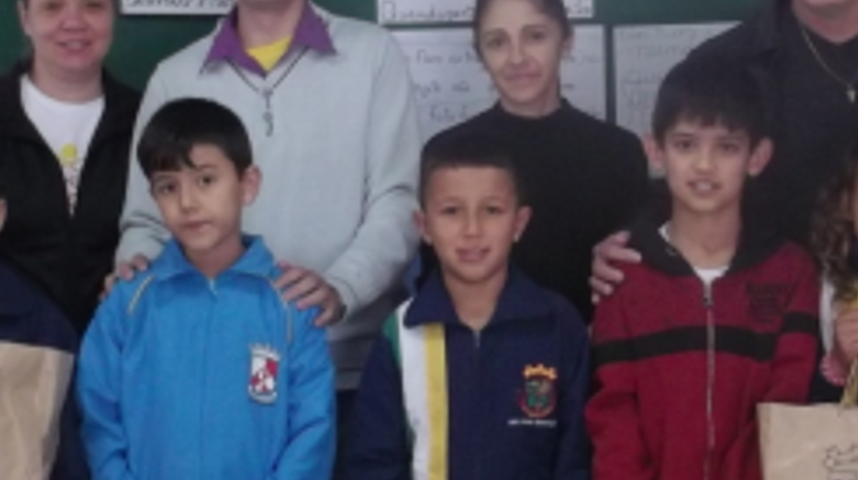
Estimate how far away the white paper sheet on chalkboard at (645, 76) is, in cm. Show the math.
Opposite edges: (734, 20), (645, 140)
Physical span ≈ 27.4 cm
Span in the image = √((734 - 645)² + (140 - 20)²) = 149 px
Focal length ≈ 1950 px
Distance = focal length · physical span / span in the image = 1950 · 27.4 / 149 = 358.6 cm
